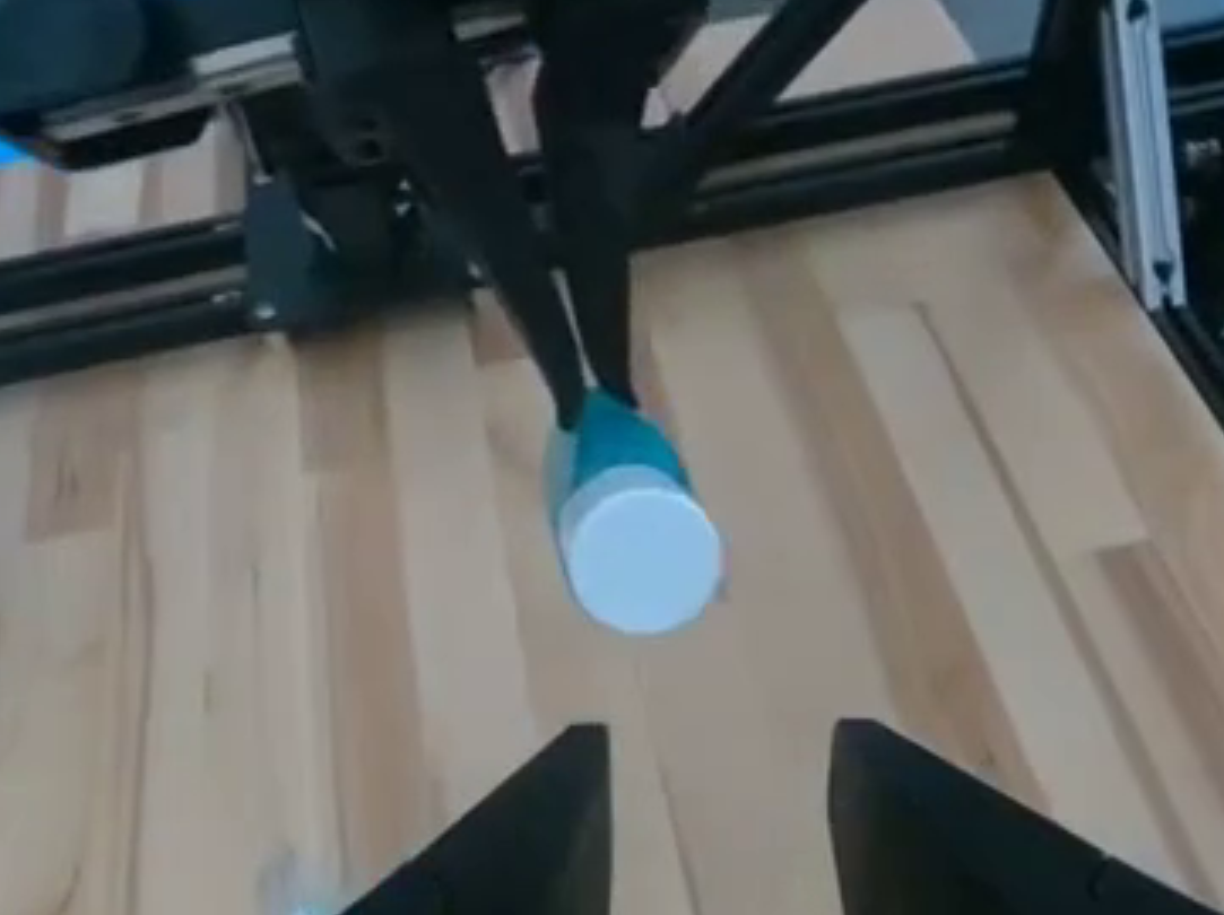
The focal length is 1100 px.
**Question:** how wide is the white cap at x=642, y=560, more than 0.04 m?
(a) Yes (b) No
**Answer:** b

**Question:** So how far away from us is the white cap at x=642, y=560 in this picture?
(a) 0.161 m (b) 0.075 m
**Answer:** a

